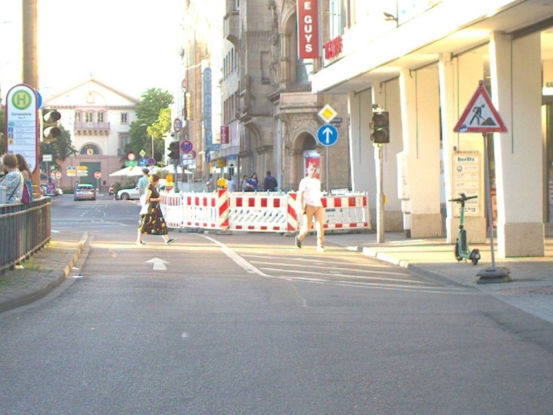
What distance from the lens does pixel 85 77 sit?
152 ft

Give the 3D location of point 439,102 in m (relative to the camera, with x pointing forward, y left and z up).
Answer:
(49.78, -3.98, 2.56)

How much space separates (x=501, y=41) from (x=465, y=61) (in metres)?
3.19

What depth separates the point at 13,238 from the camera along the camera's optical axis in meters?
25.9

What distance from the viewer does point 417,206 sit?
55754 mm

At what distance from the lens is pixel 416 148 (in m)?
55.8

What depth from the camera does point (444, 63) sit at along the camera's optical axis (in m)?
48.4

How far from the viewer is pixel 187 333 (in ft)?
64.1

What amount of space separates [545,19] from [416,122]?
20137mm

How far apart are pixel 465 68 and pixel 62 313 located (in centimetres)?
2298

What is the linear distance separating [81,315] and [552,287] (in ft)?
29.4

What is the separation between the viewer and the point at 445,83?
4976cm

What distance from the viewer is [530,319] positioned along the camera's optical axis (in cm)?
2213

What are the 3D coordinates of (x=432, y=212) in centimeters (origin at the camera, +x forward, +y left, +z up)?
(4978, -382, -12)

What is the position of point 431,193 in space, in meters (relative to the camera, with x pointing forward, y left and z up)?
(49.83, -3.79, 0.35)

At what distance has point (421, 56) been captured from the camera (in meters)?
46.2
